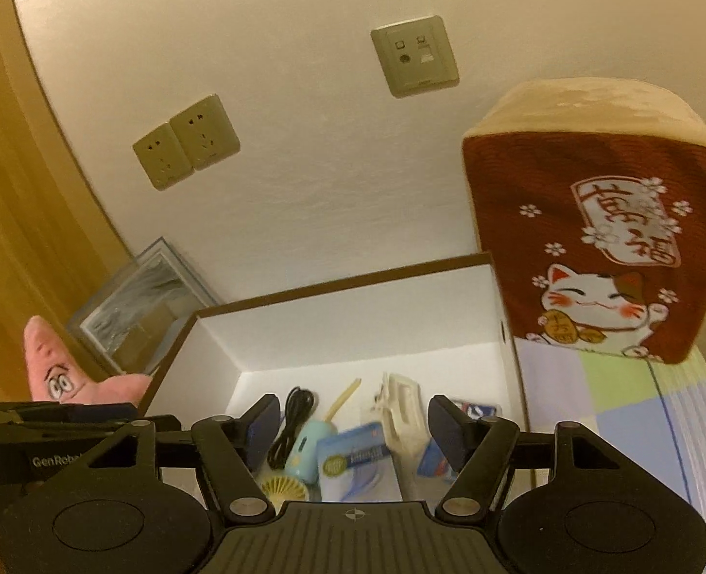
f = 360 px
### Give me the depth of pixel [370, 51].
36.5cm

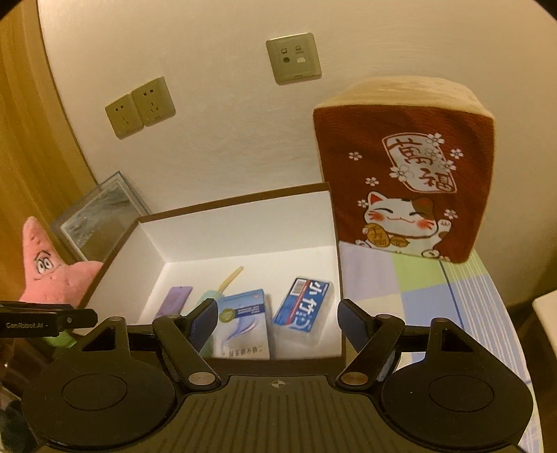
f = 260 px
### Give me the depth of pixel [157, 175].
55.3cm

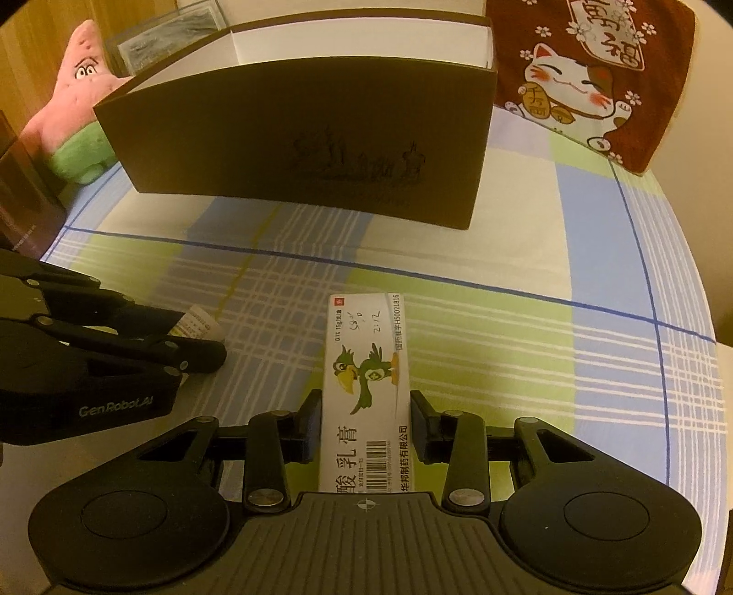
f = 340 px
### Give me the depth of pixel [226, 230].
24.9cm

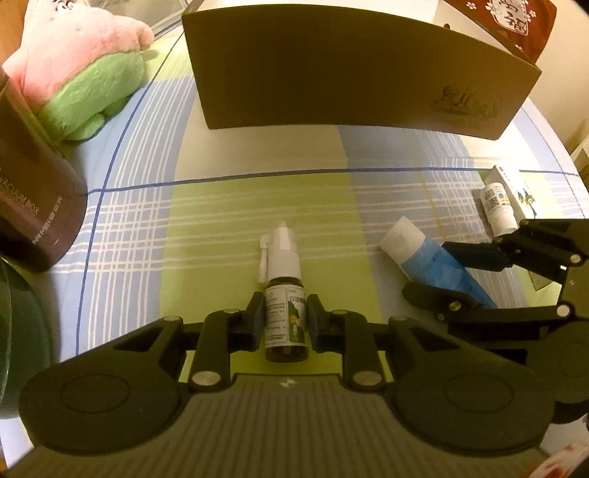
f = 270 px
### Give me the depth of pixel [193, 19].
13.8cm

